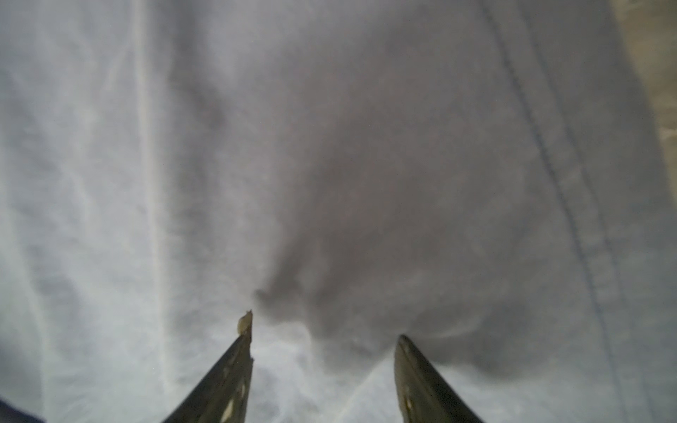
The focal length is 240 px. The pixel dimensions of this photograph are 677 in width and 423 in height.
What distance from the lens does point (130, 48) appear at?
0.08m

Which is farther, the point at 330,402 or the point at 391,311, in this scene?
the point at 330,402

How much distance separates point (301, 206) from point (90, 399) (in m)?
0.21

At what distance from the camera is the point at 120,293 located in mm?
121

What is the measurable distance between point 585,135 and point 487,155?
2.3 cm

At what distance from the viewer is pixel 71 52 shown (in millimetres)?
86

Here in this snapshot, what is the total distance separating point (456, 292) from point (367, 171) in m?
0.05

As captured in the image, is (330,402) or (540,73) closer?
(540,73)

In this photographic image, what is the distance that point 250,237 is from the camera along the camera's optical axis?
0.10 m

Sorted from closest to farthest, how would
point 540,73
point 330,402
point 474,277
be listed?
point 540,73, point 474,277, point 330,402

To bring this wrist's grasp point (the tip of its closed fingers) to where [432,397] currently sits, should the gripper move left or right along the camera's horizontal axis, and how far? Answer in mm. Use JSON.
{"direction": "right", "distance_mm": 32}

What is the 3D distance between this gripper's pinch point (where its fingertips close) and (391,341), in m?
0.03

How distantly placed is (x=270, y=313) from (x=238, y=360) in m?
0.03

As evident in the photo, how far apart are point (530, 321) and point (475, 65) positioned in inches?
3.23

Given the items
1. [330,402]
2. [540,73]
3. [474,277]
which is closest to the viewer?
[540,73]

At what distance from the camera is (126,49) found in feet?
0.27

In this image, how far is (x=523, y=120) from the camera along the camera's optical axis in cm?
6.6

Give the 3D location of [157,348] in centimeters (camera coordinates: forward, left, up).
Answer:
(12.8, 9.1, -7.0)

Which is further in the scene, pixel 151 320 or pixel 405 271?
pixel 151 320

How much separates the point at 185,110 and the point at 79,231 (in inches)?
3.32

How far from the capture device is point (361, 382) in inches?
4.30

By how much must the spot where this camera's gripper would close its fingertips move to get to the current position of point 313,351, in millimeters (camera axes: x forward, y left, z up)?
(15, 5, -10)

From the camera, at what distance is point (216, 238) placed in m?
0.10

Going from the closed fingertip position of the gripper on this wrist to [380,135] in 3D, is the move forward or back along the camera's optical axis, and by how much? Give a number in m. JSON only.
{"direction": "back", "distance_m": 0.020}

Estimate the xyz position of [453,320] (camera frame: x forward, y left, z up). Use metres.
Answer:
(0.090, -0.048, -0.039)

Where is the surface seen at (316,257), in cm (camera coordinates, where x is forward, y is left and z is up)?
(9.4, 0.4, -1.7)

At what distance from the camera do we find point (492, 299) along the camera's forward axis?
0.08m
